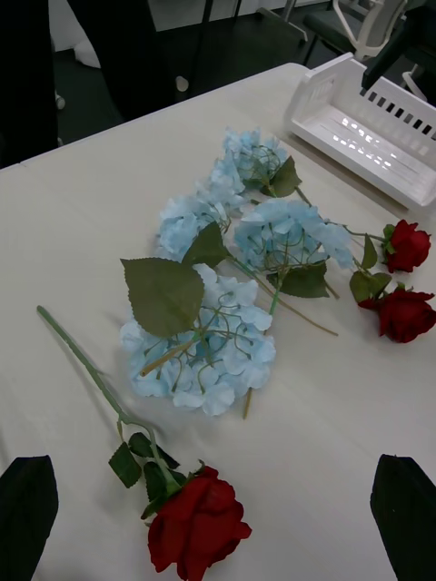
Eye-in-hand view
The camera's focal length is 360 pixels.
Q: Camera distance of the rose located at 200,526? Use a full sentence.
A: From the lens, the rose located at 200,526 is about 10.8 inches away.
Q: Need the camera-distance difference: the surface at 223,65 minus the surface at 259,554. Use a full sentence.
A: The front-to-back separation from the surface at 259,554 back to the surface at 223,65 is 89.7 inches.
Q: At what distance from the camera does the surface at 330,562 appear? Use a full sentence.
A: The camera depth at the surface at 330,562 is 13.4 inches.
